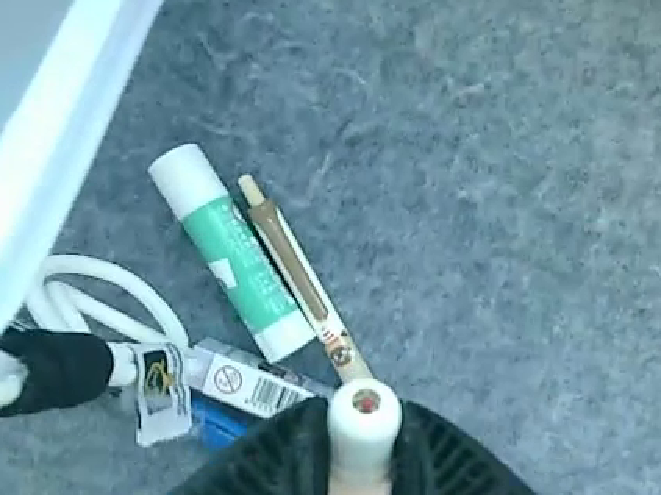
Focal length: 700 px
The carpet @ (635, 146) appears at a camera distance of 244mm.
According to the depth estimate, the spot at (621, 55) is 244mm from the camera.
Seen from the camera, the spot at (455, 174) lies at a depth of 255mm.
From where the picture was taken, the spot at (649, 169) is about 244mm away.
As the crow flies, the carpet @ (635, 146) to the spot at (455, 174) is 64mm.
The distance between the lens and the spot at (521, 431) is 257mm.
